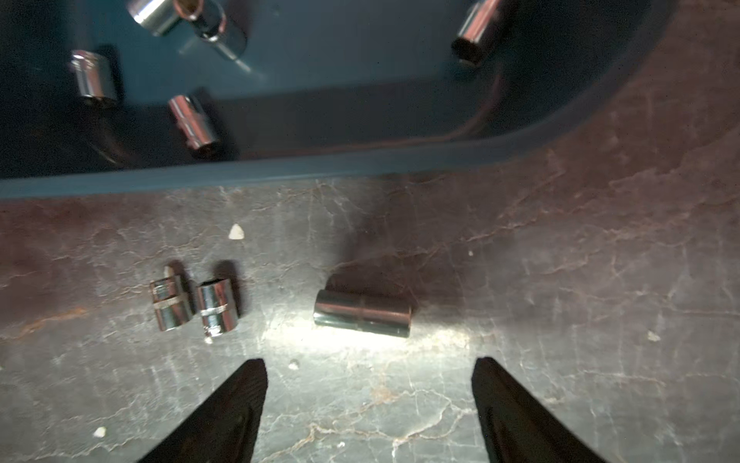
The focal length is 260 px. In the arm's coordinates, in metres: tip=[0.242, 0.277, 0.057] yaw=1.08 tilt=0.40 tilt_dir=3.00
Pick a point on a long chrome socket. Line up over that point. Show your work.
Long chrome socket: pixel (363, 315)
Spot straight below the gripper: (376, 328)
Gap right in the picture ≈ -0.006 m
Gap up in the picture ≈ 0.006 m
Picture right, in the arm's axes = (cos(yaw), sin(yaw)) = (cos(1.08), sin(1.08)) = (0.471, 0.882)
Picture up, in the arm's axes = (-sin(yaw), cos(yaw)) = (-0.882, 0.471)
Move = gap right * picture right + gap up * picture up = -0.006 * (0.471, 0.882) + 0.006 * (-0.882, 0.471) = (-0.008, -0.002) m
Target = tip + move = (0.242, 0.277) + (-0.008, -0.002) = (0.234, 0.275) m
Length of the move = sqrt((-0.008)^2 + (-0.002)^2) = 0.008 m
Lined up already (within 0.02 m)? 0.008 < 0.02, so yes
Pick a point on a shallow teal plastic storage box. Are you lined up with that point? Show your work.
Shallow teal plastic storage box: pixel (280, 170)
Spot straight below the gripper: (376, 328)
Gap right in the picture ≈ -0.021 m
Gap up in the picture ≈ 0.067 m
Picture right, in the arm's axes = (cos(yaw), sin(yaw)) = (cos(1.08), sin(1.08)) = (0.471, 0.882)
Picture up, in the arm's axes = (-sin(yaw), cos(yaw)) = (-0.882, 0.471)
Move = gap right * picture right + gap up * picture up = -0.021 * (0.471, 0.882) + 0.067 * (-0.882, 0.471) = (-0.069, 0.013) m
Target = tip + move = (0.242, 0.277) + (-0.069, 0.013) = (0.173, 0.290) m
Length of the move = sqrt((-0.069)^2 + 0.013^2) = 0.070 m
Lined up (within 0.02 m)? 0.070 >= 0.02, so no
